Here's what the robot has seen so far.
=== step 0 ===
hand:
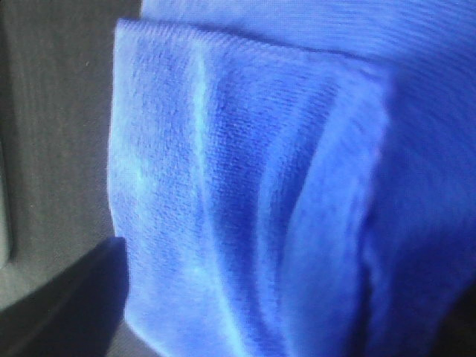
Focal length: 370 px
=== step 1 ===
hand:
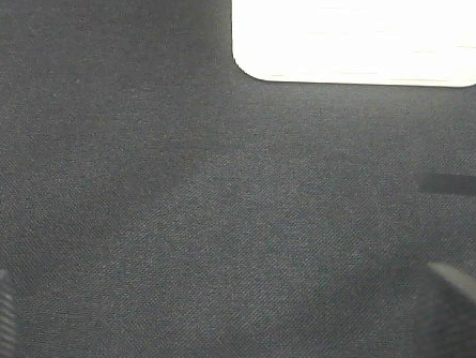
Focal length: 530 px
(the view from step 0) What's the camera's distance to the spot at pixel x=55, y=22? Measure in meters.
0.221 m
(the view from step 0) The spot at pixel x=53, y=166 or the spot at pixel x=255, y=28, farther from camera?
The spot at pixel x=53, y=166
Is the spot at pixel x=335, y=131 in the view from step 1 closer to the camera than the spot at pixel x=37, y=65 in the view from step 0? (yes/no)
No
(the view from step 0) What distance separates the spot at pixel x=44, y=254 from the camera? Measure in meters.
0.317 m
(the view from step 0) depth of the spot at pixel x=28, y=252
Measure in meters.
0.346 m
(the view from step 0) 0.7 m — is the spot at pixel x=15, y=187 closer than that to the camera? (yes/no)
Yes
